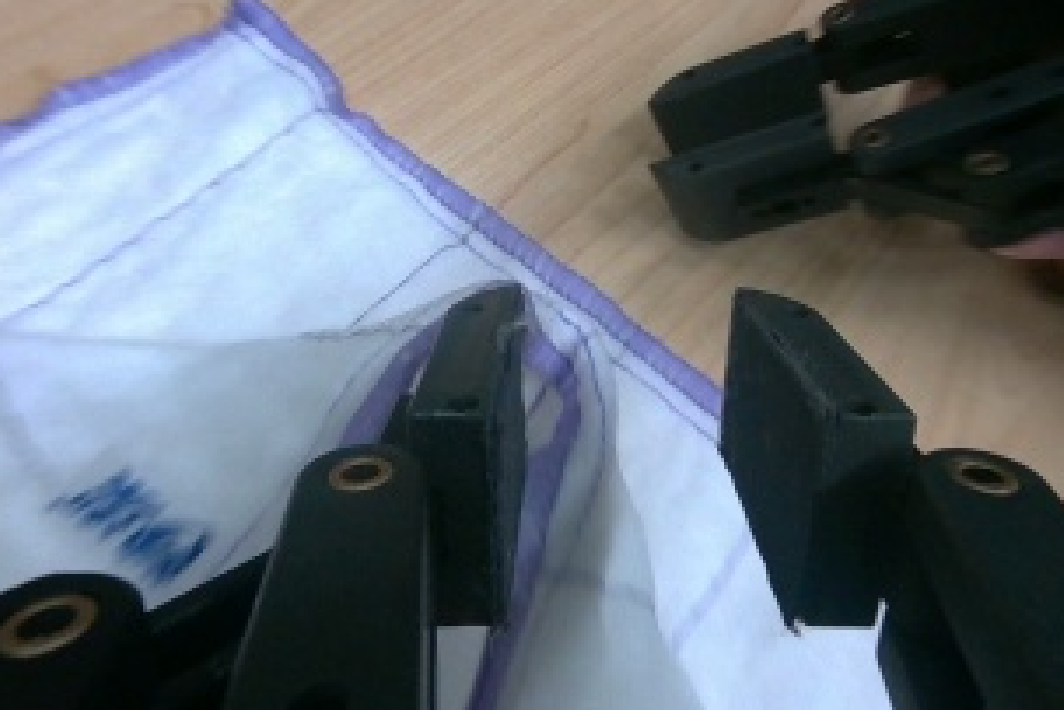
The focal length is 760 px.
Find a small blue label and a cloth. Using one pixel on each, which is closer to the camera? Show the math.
Small blue label: at (117, 508), depth ≈ 13.0 cm
Cloth: at (138, 292), depth ≈ 15.2 cm
Comparison: 13.0 < 15.2
Answer: small blue label
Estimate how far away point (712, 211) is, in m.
0.167
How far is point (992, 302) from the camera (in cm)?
20.5
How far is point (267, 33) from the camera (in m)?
0.192
